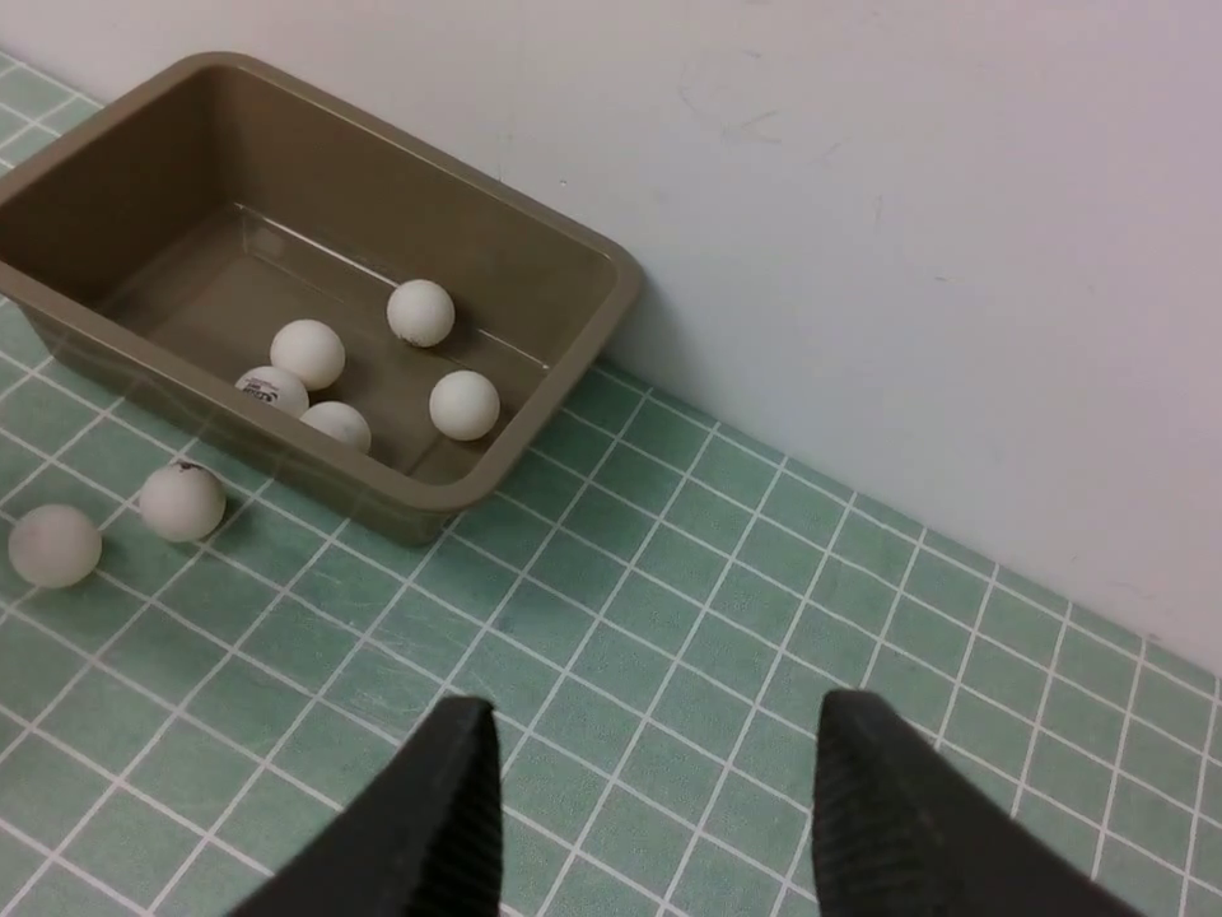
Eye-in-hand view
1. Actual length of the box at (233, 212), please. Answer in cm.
It's 30.2 cm long.
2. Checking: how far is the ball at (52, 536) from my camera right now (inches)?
21.0 in.
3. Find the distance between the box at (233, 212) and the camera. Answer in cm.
Looks like 73.5 cm.
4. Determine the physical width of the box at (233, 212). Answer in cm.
Probably around 21.2 cm.
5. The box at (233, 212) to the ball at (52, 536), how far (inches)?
They're about 11.1 in apart.
